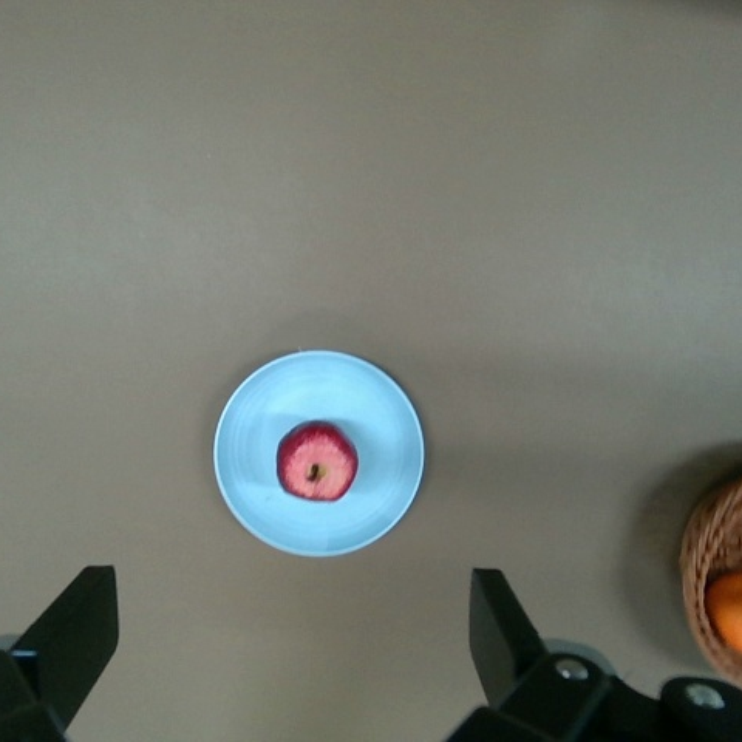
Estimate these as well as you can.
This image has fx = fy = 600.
<question>Is the blue plate at <311, 385> small enough across to fit a 50 cm opening? (Y/N)</question>
<answer>Y</answer>
<question>Is the apple at <317, 456> small enough across to fit a 9 cm opening? (Y/N)</question>
<answer>Y</answer>
<question>Work out how far the apple at <317, 456> is from the blue plate at <311, 385>.</question>
<answer>Roughly 9.5 cm</answer>
